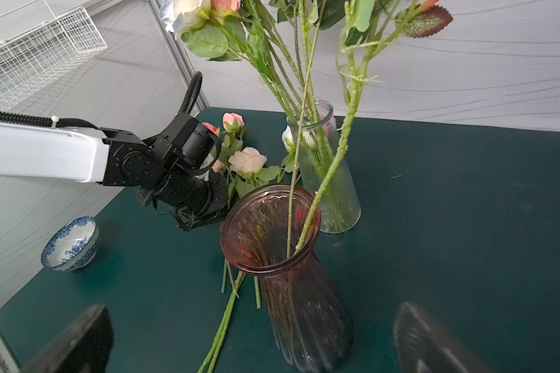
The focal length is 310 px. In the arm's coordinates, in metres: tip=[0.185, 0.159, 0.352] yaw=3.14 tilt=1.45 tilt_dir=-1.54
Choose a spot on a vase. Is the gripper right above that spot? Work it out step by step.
Vase: pixel (311, 321)
Spot straight below the gripper: below the picture
Offset right in the picture ~ -0.009 m
Offset up in the picture ~ 0.133 m
Picture right, in the arm's axes = (cos(yaw), sin(yaw)) = (cos(3.14), sin(3.14)) = (-1.000, 0.002)
Picture up, in the arm's axes = (-sin(yaw), cos(yaw)) = (-0.002, -1.000)
Move = offset right * picture right + offset up * picture up = -0.009 * (-1.000, 0.002) + 0.133 * (-0.002, -1.000) = (0.009, -0.133) m
Goal = tip + move = (0.185, 0.159) + (0.009, -0.133) = (0.194, 0.026) m
Distance to move = sqrt(0.009**2 + (-0.133)**2) = 0.133 m
Lined up (within 0.02 m)? 0.133 >= 0.02, so no
